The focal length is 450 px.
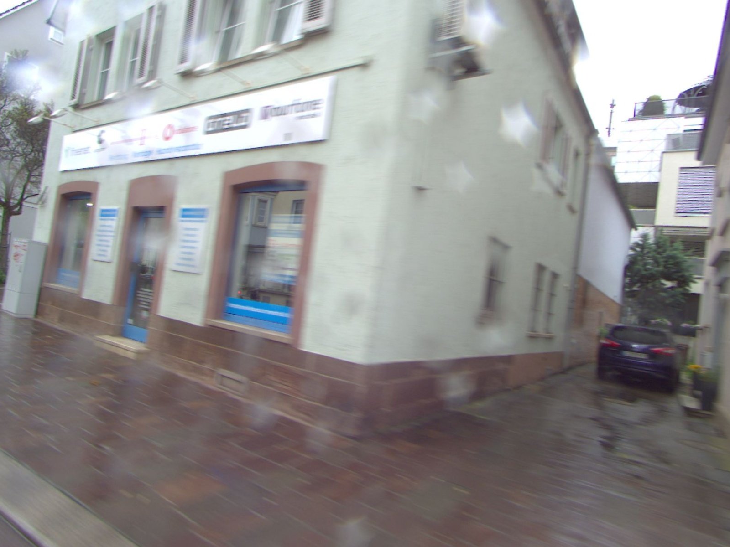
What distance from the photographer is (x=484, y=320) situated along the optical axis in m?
6.79

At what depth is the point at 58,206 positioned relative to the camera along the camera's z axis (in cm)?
904

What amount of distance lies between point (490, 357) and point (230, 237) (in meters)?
4.35

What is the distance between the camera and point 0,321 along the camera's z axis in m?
8.40

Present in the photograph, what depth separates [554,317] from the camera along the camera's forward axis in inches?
416

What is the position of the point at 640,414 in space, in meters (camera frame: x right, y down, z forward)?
(4.75, 2.35, 7.65)

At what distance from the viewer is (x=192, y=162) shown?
256 inches

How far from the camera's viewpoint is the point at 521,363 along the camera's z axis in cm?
853

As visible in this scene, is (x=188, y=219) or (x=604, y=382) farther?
(x=604, y=382)

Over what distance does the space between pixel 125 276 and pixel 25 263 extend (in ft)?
10.3

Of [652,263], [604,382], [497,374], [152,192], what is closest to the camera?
[152,192]

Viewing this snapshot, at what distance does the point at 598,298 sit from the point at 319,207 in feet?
44.5

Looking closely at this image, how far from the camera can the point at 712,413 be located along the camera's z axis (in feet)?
26.2

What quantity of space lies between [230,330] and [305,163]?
219 cm

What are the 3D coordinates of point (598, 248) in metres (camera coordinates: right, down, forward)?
(7.48, -0.78, 14.36)

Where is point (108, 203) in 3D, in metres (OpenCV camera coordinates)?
(-4.42, -1.16, 7.86)

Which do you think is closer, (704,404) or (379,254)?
(379,254)

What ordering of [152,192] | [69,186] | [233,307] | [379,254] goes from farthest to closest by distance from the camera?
[69,186], [152,192], [233,307], [379,254]

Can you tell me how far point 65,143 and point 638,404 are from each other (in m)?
12.3

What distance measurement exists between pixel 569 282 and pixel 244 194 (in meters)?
8.70

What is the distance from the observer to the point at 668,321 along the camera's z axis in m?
19.2

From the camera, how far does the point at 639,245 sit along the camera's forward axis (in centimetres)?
2147

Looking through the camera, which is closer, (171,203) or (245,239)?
(245,239)
